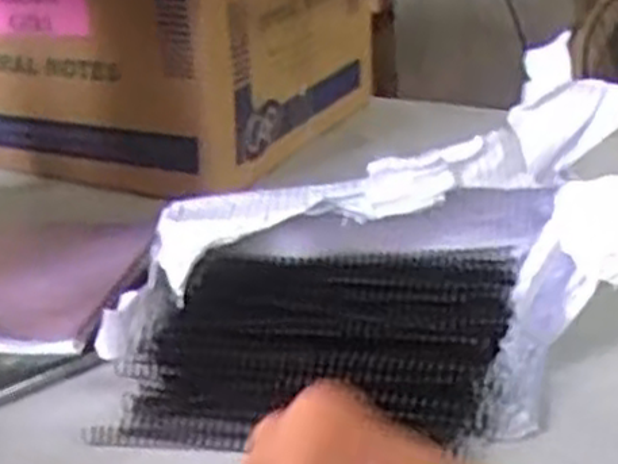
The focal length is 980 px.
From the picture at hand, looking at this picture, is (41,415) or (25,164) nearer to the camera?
(41,415)

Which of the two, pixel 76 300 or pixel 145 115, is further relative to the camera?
pixel 145 115

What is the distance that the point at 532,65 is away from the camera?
1.935 feet

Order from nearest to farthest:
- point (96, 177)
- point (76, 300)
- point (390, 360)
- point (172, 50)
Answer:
point (390, 360) < point (76, 300) < point (172, 50) < point (96, 177)

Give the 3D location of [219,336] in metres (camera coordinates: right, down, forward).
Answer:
(-0.057, 0.067, 0.623)

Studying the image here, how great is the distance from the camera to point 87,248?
81.0cm

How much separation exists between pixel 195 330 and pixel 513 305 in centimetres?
20.6

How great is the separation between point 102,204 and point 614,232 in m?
0.523

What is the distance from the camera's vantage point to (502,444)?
0.560 metres

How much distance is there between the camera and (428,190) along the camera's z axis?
22.61 inches

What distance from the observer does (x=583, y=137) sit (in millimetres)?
589

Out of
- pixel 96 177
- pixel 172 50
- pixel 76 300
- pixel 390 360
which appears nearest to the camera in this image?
pixel 390 360

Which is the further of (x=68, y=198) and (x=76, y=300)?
(x=68, y=198)

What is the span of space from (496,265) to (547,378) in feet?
0.295

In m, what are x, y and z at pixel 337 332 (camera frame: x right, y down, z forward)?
(0.018, 0.063, 0.608)

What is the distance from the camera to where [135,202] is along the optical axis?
36.37 inches

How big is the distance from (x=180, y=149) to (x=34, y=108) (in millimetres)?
170

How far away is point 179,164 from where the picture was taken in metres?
0.899

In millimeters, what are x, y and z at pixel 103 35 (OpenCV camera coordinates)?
(-185, -176, 888)

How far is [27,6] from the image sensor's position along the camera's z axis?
91.3 cm

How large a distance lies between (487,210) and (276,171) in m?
0.324

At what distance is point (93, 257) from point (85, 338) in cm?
12.7

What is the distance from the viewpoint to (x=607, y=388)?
0.614 m
